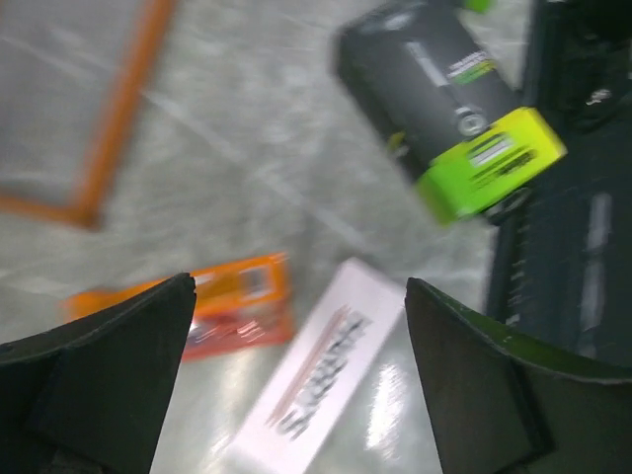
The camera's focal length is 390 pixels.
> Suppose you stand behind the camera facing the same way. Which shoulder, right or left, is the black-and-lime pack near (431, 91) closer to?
right
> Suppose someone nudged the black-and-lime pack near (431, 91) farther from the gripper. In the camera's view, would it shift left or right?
right
